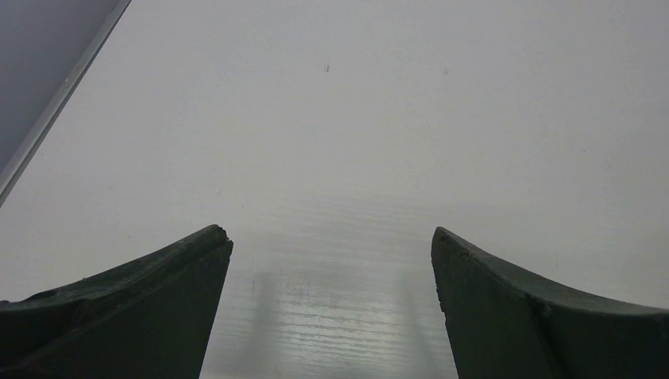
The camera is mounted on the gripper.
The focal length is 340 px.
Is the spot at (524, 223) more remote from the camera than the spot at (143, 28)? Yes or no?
No

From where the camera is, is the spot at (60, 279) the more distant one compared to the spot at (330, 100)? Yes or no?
No

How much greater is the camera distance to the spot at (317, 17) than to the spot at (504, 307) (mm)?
~213mm

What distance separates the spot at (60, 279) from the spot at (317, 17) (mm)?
~267mm

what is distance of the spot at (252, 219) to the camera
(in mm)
~206mm

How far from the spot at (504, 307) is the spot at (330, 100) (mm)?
~198mm

